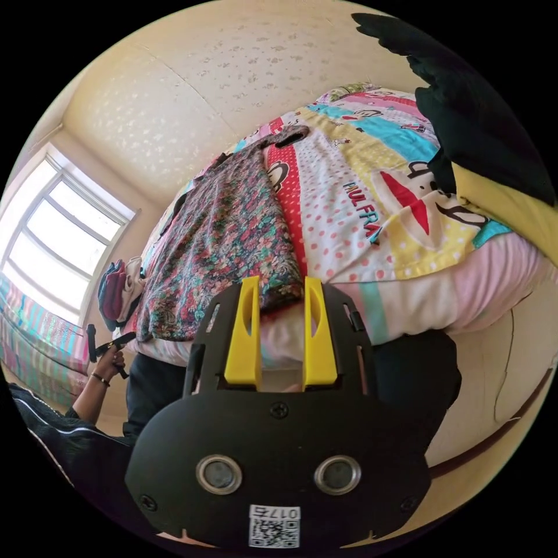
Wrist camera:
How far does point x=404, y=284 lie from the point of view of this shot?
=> approximately 0.139 meters
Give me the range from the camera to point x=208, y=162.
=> approximately 1.308 meters
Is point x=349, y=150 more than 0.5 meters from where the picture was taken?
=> no
